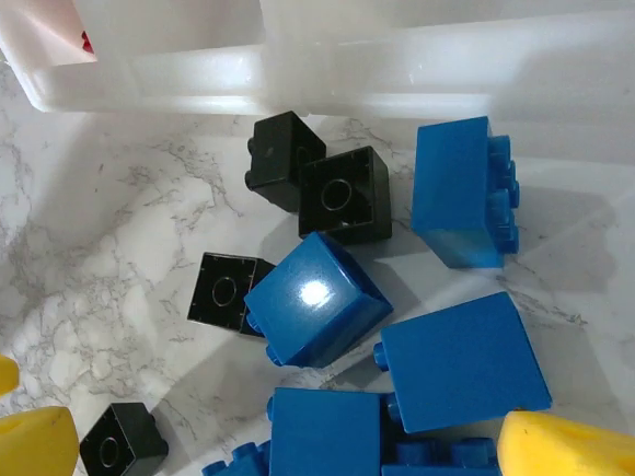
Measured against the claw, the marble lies left.
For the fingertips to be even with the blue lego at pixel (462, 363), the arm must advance 1.1 inches.
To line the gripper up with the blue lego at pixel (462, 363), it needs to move 1.9 inches to the right.
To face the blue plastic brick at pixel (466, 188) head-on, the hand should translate 1.9 inches to the right and 1.7 inches up.
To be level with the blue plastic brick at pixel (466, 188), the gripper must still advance 1.7 inches.
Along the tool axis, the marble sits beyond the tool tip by 8.5 inches.
